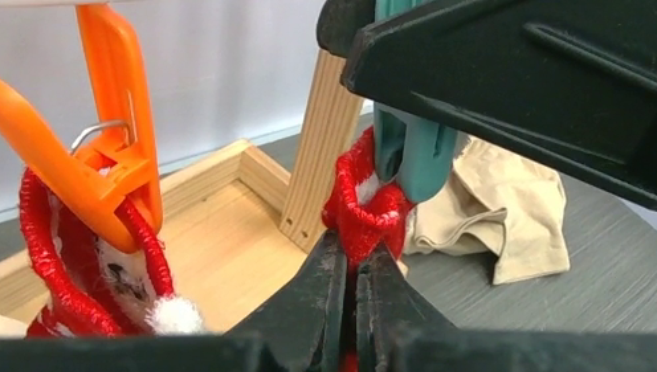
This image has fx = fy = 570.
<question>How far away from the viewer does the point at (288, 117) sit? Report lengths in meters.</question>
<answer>approx. 0.756m</answer>
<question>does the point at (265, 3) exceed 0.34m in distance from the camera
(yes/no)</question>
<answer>yes</answer>
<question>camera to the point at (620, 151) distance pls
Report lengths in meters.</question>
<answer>approx. 0.129m</answer>
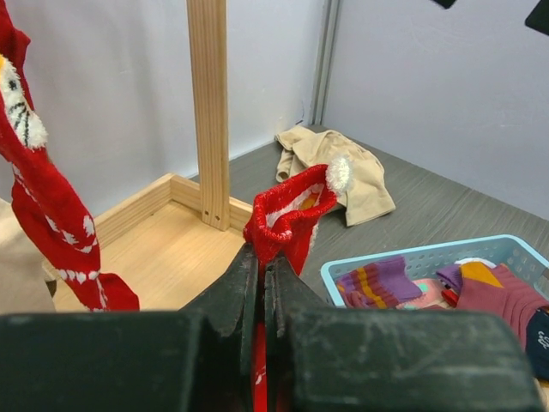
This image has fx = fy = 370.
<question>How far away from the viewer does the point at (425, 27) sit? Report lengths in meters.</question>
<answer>approx. 0.734m</answer>
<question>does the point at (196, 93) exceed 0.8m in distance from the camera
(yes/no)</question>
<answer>no</answer>
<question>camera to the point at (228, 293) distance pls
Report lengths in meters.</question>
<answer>approx. 0.093m</answer>
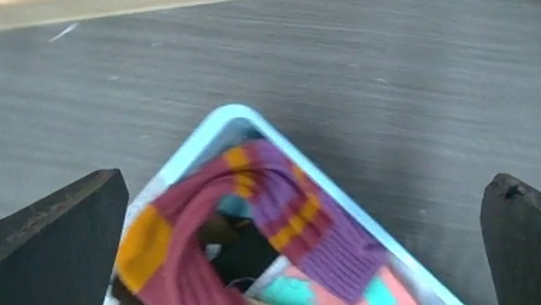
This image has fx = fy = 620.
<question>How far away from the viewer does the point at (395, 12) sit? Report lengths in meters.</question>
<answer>approx. 0.411m</answer>
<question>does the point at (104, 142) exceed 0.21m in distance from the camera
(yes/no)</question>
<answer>yes</answer>
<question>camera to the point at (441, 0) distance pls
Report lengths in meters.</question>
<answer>approx. 0.402m</answer>
